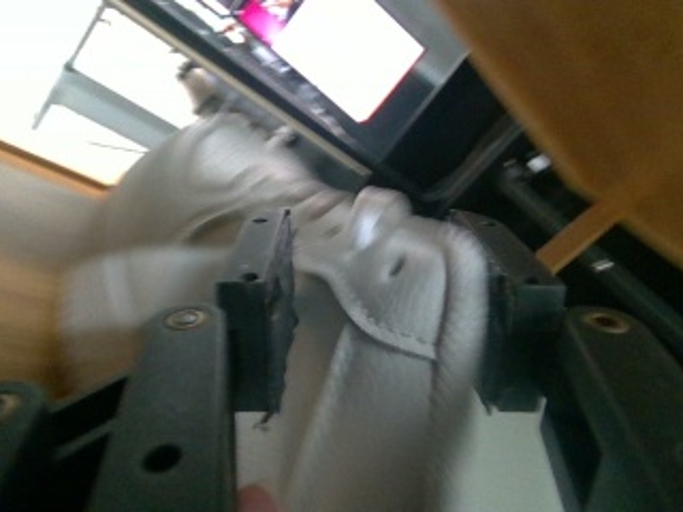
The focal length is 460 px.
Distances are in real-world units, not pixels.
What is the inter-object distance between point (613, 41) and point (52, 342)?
7.84 inches

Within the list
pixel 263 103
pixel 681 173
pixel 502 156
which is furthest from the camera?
pixel 502 156

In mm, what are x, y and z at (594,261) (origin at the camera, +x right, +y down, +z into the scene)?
(631, 14, 1152)

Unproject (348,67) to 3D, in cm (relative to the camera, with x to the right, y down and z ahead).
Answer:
(2.5, -63.0, 154.3)

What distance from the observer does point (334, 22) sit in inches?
58.51

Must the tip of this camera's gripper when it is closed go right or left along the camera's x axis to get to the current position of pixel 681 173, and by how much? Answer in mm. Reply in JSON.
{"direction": "right", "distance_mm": 128}

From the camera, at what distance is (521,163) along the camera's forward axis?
56.29 inches

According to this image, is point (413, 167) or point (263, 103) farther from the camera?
point (413, 167)

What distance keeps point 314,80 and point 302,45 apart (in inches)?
4.41

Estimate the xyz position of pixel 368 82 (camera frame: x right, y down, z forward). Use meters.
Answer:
(0.090, -0.589, 1.569)

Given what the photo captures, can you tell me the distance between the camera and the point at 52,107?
4.870ft

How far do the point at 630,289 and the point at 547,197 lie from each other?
370 mm

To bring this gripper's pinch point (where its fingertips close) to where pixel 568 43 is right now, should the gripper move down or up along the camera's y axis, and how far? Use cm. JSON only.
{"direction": "up", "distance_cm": 8.4}

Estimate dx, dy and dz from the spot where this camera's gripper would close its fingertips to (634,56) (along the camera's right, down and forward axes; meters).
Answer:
(0.078, -0.067, 0.024)

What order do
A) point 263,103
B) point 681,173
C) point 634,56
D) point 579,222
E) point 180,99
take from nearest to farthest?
point 634,56 → point 681,173 → point 579,222 → point 263,103 → point 180,99

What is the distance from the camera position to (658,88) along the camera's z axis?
143mm

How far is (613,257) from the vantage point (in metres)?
1.13

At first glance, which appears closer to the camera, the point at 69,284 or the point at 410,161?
the point at 69,284

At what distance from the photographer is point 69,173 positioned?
0.22 m

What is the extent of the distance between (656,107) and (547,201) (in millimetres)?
1287

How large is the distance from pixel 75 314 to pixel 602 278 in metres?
1.22

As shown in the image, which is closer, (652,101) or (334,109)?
(652,101)

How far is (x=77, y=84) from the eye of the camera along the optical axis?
144.5cm

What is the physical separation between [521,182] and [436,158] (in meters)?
0.30

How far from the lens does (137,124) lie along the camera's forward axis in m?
1.61

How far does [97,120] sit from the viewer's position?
1.55 metres

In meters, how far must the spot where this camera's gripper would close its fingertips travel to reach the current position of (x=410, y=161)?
1.53
